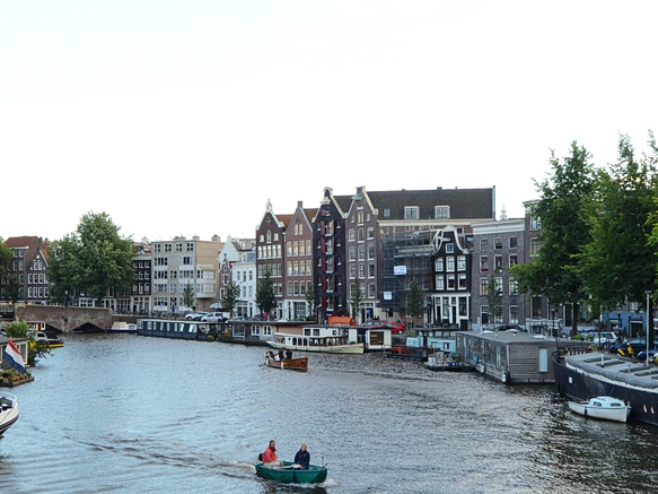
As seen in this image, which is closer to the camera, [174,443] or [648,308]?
[174,443]

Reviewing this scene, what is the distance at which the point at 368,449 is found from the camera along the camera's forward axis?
41411 millimetres

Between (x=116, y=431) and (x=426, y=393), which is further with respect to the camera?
(x=426, y=393)

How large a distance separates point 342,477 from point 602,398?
73.1 ft

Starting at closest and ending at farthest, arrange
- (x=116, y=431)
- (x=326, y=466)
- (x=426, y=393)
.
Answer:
(x=326, y=466) → (x=116, y=431) → (x=426, y=393)

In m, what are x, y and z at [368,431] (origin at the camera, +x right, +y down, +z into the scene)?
(2.05, 9.86, 46.88)

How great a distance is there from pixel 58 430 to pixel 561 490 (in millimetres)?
26928

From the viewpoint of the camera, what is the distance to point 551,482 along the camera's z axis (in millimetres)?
34860

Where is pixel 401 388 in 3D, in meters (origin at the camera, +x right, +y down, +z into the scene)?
(5.47, 10.92, 67.93)

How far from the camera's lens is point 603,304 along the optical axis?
247ft

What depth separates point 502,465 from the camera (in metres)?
38.0

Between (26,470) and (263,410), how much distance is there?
69.1ft

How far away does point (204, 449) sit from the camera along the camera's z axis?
41.0 metres

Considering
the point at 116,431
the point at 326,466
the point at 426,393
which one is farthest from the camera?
the point at 426,393

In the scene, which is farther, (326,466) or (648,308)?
(648,308)

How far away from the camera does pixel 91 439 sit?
4359 centimetres

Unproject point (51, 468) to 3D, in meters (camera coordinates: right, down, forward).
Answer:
(-11.85, 9.44, 36.25)

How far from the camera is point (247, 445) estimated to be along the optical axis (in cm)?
4222

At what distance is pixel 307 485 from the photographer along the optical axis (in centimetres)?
3311

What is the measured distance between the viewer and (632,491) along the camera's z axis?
33.3 m

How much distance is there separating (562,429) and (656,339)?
3494cm

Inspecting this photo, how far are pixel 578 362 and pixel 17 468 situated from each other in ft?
137

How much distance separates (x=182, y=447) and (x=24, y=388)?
1250 inches
